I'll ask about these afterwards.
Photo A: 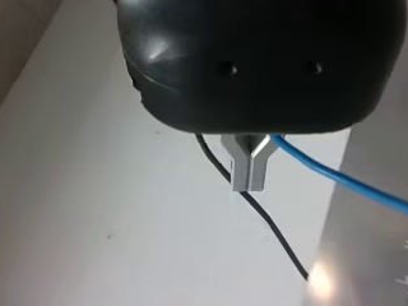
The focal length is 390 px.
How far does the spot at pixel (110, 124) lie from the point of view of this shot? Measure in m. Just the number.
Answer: 1.59
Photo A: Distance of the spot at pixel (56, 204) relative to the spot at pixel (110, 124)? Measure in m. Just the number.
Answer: 0.37
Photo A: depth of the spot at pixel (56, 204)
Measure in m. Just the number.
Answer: 1.51
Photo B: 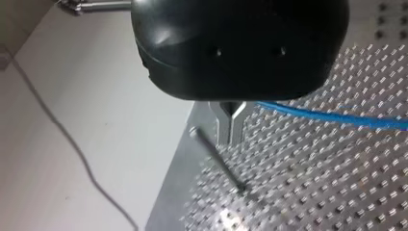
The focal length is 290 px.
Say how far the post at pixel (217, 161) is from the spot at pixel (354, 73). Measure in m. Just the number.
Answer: 0.25
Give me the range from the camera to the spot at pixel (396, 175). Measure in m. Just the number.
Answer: 0.33
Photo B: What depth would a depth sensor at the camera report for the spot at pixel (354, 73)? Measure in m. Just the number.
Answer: 0.41
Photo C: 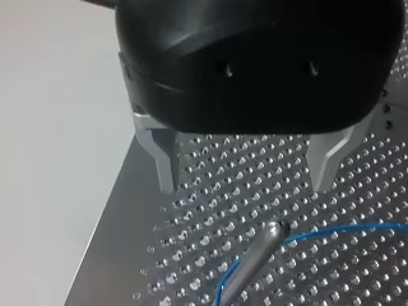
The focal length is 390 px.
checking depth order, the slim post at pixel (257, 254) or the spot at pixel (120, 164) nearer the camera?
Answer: slim post at pixel (257, 254)
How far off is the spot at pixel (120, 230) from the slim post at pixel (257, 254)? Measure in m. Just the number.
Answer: 0.17
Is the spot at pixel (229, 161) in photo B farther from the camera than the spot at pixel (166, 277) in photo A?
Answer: No.
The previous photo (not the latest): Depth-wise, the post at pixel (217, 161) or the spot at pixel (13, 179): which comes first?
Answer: post at pixel (217, 161)
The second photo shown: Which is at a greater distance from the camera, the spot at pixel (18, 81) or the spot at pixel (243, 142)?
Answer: spot at pixel (18, 81)
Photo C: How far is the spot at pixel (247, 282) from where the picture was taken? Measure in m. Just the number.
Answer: 0.23
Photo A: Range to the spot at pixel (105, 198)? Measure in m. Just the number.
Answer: 1.39
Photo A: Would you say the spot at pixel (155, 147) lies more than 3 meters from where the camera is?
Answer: No.
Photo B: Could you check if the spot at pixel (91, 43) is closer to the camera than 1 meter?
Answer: No.
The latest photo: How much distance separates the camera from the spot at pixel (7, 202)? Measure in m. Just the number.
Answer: 0.34
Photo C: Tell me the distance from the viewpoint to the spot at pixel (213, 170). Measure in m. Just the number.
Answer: 0.39
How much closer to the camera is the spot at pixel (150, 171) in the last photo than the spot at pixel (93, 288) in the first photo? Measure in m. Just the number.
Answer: 0.85
